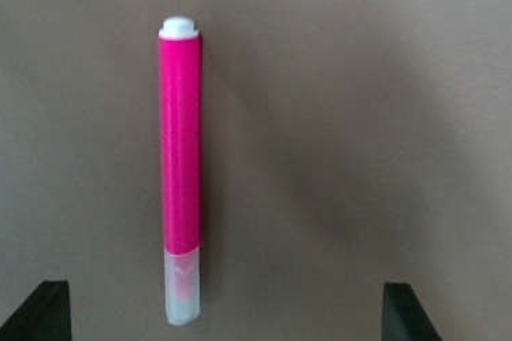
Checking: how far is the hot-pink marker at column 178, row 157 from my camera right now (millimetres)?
214
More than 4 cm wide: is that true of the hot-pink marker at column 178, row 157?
no
